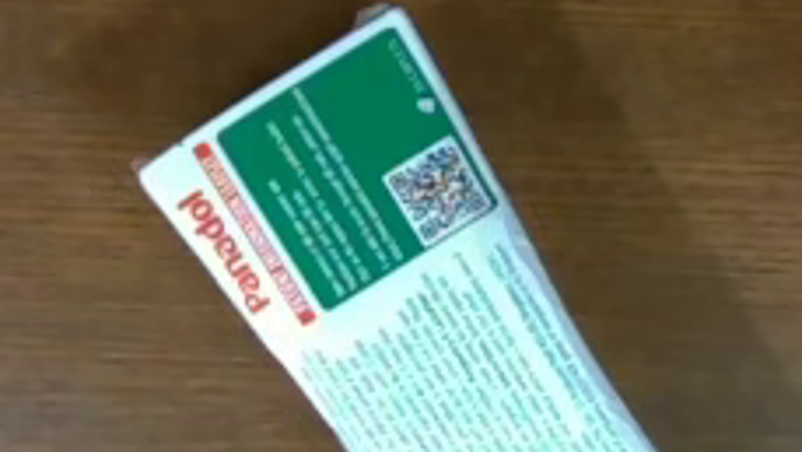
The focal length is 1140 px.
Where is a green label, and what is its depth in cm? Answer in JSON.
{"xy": [351, 159], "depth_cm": 18.5}
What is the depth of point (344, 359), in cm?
19.0
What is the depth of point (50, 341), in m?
0.22
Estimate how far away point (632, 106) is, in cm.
21.4
